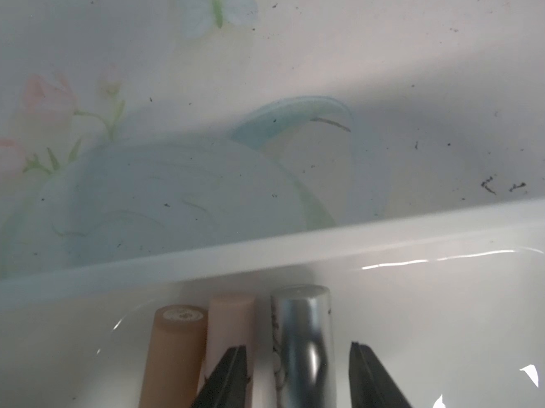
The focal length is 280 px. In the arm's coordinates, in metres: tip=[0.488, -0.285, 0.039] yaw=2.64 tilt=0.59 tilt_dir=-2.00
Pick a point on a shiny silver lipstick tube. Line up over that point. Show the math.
Shiny silver lipstick tube: pixel (301, 340)
Going straight down, the gripper lands at: (297, 350)
Offset right in the picture ≈ 0.002 m
Offset up in the picture ≈ 0.005 m
Picture right, in the arm's axes = (cos(yaw), sin(yaw)) = (cos(2.64), sin(2.64)) = (-0.877, 0.481)
Picture up, in the arm's axes = (-sin(yaw), cos(yaw)) = (-0.481, -0.877)
Move = offset right × picture right + offset up × picture up = 0.002 × (-0.877, 0.481) + 0.005 × (-0.481, -0.877) = (-0.004, -0.003) m
New position = tip + move = (0.488, -0.285) + (-0.004, -0.003) = (0.484, -0.288) m
Distance to move = √((-0.004)² + (-0.003)²) = 0.005 m
Lined up before moving (within 0.02 m)? 0.005 < 0.02, so yes
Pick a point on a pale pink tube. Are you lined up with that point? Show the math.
Pale pink tube: pixel (228, 323)
Going straight down, the gripper lands at: (297, 350)
Offset right in the picture ≈ -0.026 m
Offset up in the picture ≈ 0.006 m
Picture right, in the arm's axes = (cos(yaw), sin(yaw)) = (cos(2.64), sin(2.64)) = (-0.877, 0.481)
Picture up, in the arm's axes = (-sin(yaw), cos(yaw)) = (-0.481, -0.877)
Move = offset right × picture right + offset up × picture up = -0.026 × (-0.877, 0.481) + 0.006 × (-0.481, -0.877) = (0.020, -0.018) m
New position = tip + move = (0.488, -0.285) + (0.020, -0.018) = (0.508, -0.303) m
Distance to move = √(0.020² + (-0.018)²) = 0.027 m
Lined up (within 0.02 m)? 0.027 ≥ 0.02, so no
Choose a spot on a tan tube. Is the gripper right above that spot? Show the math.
Tan tube: pixel (170, 357)
Going straight down, the gripper lands at: (297, 350)
Offset right in the picture ≈ -0.047 m
Offset up in the picture ≈ -0.005 m
Picture right, in the arm's axes = (cos(yaw), sin(yaw)) = (cos(2.64), sin(2.64)) = (-0.877, 0.481)
Picture up, in the arm's axes = (-sin(yaw), cos(yaw)) = (-0.481, -0.877)
Move = offset right × picture right + offset up × picture up = -0.047 × (-0.877, 0.481) + (-0.005) × (-0.481, -0.877) = (0.044, -0.018) m
New position = tip + move = (0.488, -0.285) + (0.044, -0.018) = (0.532, -0.303) m
Distance to move = √(0.044² + (-0.018)²) = 0.048 m
Lined up (within 0.02 m)? 0.048 ≥ 0.02, so no
